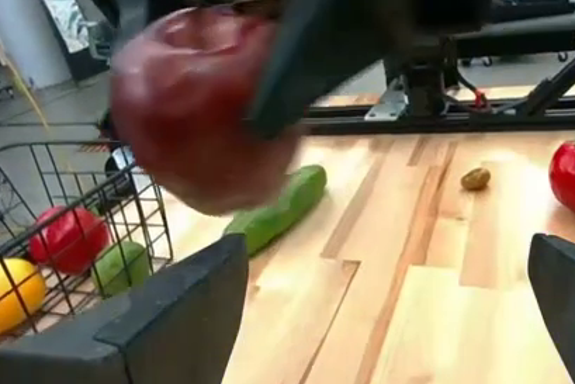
TCP line-up move for the green fruit at x=115, y=276 ... Left by 22 centimetres / down by 17 centimetres.
fingers to the green fruit at x=115, y=276 forward along the gripper's pointing direction ... 25 centimetres.
